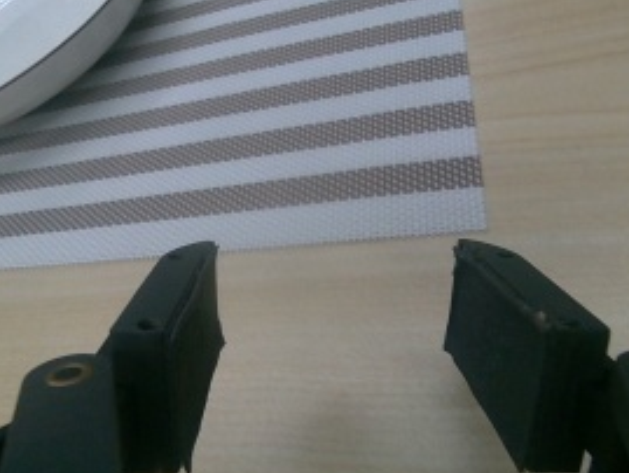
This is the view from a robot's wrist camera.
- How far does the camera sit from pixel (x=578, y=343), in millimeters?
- 67 mm
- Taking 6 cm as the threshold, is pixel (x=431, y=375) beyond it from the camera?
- Yep
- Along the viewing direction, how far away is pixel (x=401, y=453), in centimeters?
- 12.0 cm
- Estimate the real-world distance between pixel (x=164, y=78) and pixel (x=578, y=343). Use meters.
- 0.199 m
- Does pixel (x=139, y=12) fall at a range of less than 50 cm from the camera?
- Yep
